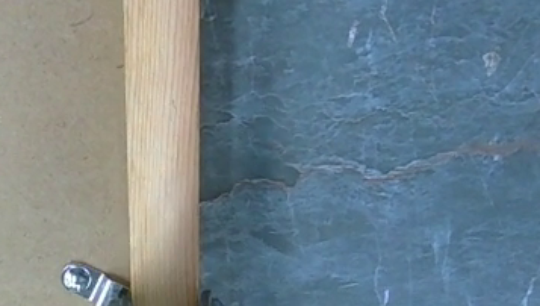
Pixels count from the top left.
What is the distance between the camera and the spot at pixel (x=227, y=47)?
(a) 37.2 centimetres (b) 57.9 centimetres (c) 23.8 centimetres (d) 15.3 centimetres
(d) 15.3 centimetres
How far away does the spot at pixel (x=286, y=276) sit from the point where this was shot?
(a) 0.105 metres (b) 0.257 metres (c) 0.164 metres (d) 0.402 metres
(c) 0.164 metres
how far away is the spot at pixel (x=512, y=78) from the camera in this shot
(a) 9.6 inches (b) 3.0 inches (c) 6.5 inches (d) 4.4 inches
(c) 6.5 inches
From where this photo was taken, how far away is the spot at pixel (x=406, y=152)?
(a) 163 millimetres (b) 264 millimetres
(a) 163 millimetres
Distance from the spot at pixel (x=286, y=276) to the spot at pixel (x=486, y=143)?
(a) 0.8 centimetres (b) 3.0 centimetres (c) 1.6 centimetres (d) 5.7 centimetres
(d) 5.7 centimetres
